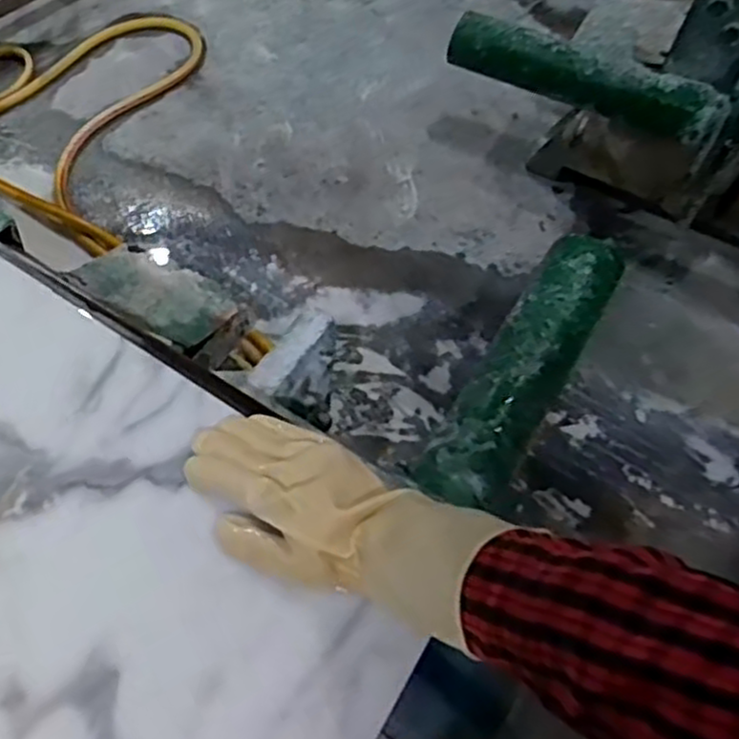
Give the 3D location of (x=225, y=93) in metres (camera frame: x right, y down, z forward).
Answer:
(-0.400, -0.775, 1.969)

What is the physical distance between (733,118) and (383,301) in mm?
793

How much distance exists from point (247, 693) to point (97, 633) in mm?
118

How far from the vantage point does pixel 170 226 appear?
1.712m

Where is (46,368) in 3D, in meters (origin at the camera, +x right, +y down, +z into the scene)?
(-0.297, -0.001, 0.653)

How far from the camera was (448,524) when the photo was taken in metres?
0.520

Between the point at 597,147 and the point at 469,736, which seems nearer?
the point at 469,736

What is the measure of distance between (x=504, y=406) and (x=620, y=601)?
43.4cm

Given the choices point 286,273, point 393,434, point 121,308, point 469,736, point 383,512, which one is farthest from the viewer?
point 286,273

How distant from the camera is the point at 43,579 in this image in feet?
1.864

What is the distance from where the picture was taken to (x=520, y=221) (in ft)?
5.853

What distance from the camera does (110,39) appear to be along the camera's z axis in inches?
78.81

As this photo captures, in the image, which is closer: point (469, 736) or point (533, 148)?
point (469, 736)

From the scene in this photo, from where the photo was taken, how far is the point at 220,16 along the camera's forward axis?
6.994ft

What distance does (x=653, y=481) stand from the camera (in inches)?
59.06

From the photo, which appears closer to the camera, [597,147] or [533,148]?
[597,147]

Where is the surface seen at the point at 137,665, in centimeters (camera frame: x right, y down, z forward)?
(-16.9, 21.1, 54.9)

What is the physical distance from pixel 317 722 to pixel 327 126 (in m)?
1.650

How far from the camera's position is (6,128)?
1.834 metres

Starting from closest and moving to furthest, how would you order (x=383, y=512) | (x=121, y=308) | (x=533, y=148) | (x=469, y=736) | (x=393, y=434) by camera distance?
1. (x=383, y=512)
2. (x=469, y=736)
3. (x=121, y=308)
4. (x=393, y=434)
5. (x=533, y=148)

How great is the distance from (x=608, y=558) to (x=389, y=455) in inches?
42.13

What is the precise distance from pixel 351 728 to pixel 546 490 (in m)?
0.996

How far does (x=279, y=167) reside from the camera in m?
1.842
